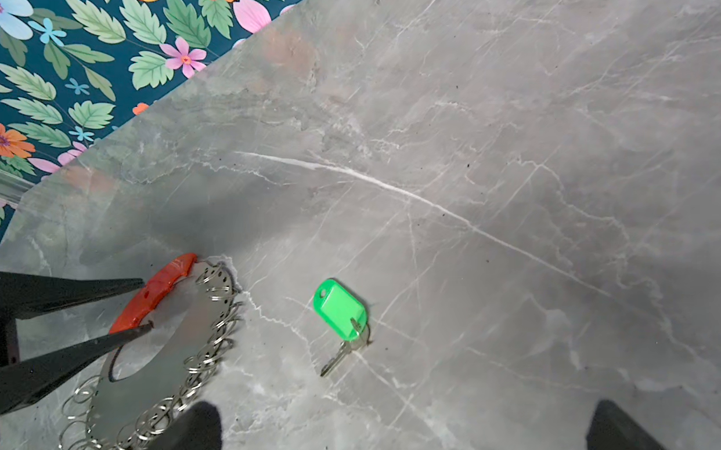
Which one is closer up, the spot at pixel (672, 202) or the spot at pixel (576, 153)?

spot at pixel (672, 202)

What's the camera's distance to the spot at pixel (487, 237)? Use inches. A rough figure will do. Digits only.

8

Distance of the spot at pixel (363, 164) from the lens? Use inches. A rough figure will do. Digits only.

11

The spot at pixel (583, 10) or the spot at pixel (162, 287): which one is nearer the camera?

spot at pixel (583, 10)

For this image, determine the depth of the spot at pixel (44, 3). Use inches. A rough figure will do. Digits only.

20

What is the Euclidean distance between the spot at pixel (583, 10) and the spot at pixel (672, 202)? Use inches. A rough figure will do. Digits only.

5

